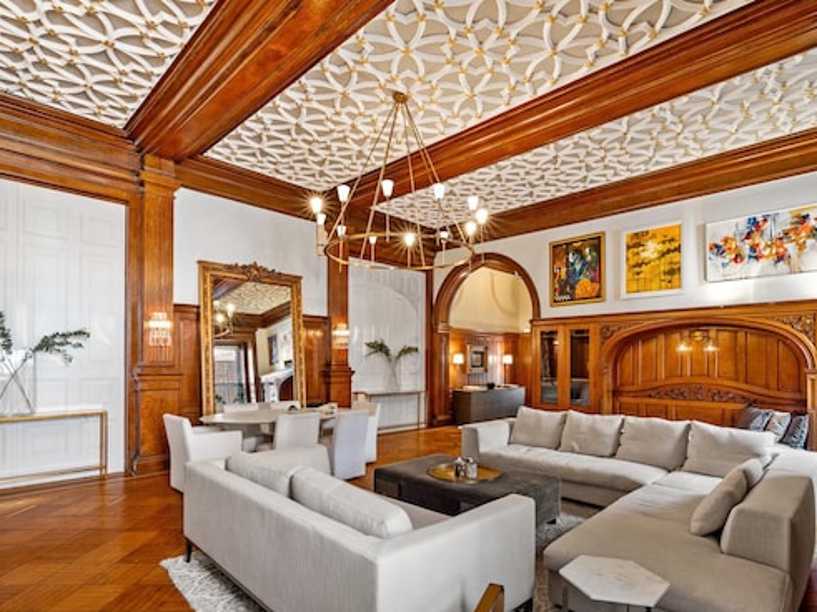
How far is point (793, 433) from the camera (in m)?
4.662
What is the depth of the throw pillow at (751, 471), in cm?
263.7
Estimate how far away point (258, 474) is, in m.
2.441
